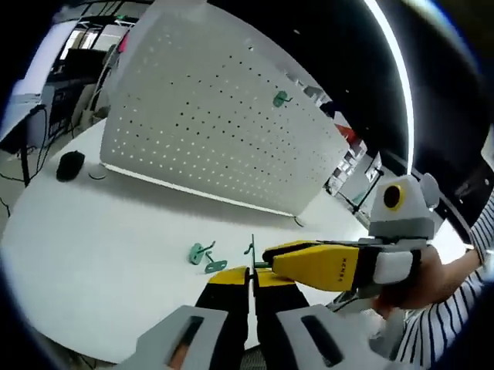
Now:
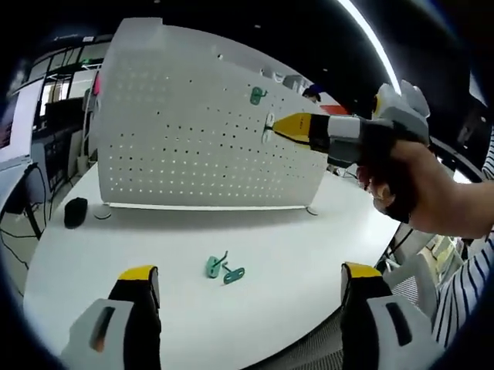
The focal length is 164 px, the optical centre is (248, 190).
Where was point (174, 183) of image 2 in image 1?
[177, 160]
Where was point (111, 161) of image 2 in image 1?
[120, 122]
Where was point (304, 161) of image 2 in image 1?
[305, 173]
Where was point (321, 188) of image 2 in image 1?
[312, 202]
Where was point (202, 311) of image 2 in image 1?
[178, 296]
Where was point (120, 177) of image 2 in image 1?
[125, 141]
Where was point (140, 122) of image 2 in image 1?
[160, 91]
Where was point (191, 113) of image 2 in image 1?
[213, 97]
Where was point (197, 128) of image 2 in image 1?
[213, 113]
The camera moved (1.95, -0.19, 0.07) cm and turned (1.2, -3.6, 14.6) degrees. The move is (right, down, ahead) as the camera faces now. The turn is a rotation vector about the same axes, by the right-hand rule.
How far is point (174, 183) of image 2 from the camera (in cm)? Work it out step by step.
In image 1: (177, 160)
Lens distortion: too large to triangulate
Depth by eye ≈ 36.0 cm
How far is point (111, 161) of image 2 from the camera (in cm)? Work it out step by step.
In image 1: (120, 122)
Lens distortion: too large to triangulate
Depth by eye ≈ 26.3 cm
